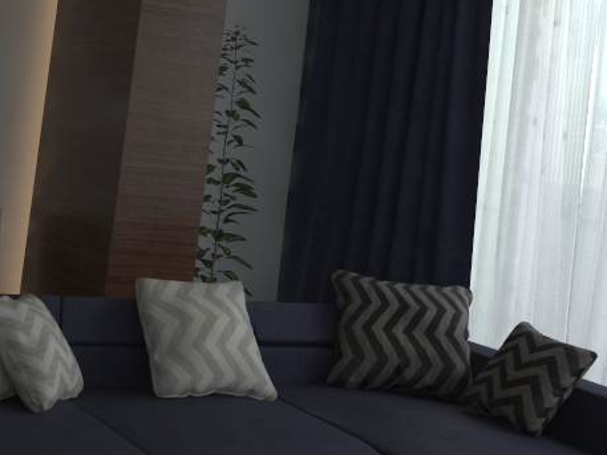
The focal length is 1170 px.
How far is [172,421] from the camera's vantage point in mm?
3955

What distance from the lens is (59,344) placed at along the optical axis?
398 cm

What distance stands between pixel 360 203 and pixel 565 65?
4.89 feet

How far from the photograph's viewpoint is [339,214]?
668cm

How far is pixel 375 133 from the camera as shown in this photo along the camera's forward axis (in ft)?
21.2

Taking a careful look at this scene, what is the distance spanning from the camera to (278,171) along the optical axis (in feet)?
23.3

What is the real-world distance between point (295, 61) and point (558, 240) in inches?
87.2

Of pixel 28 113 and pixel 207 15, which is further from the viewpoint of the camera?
pixel 28 113

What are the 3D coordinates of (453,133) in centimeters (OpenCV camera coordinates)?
(75, -47, 594)

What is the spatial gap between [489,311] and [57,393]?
2.62 meters

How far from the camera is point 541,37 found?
564 centimetres

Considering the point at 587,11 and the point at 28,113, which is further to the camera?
the point at 28,113

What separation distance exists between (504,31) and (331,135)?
4.50 feet

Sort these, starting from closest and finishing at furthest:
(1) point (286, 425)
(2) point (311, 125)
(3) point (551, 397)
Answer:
(1) point (286, 425) → (3) point (551, 397) → (2) point (311, 125)

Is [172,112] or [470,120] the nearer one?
[172,112]

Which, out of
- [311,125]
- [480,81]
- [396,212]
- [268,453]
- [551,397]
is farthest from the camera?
[311,125]

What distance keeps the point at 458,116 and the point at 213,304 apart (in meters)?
2.06

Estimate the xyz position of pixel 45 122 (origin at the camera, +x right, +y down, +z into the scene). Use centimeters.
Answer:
(-137, -55, 616)

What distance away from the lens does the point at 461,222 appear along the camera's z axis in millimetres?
5915

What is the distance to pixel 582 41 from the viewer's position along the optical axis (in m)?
5.40

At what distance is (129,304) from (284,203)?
9.22 ft

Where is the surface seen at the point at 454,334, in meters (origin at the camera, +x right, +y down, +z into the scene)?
(0.60, 0.42, 4.86)

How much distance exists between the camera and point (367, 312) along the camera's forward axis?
4.88m
